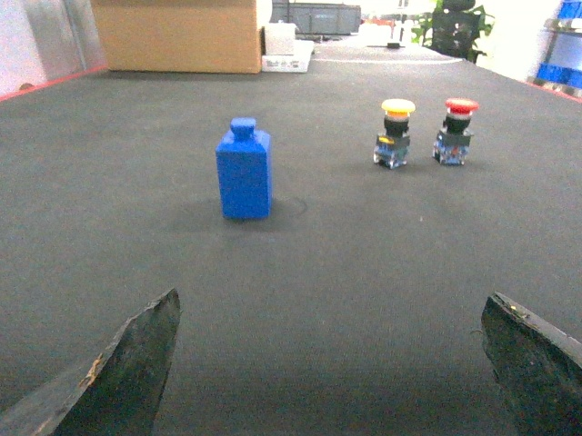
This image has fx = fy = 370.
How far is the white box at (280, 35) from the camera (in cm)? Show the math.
Real size ≈ 8.7 cm
Edges: (280, 23), (280, 54)
Size in pixels = 54 - 23 = 31 px
Depth = focal length · real size / size in pixels = 370 · 8.7 / 31 = 103.8 cm
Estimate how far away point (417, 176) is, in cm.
45.5
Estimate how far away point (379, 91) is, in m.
0.92
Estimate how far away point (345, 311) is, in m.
0.27
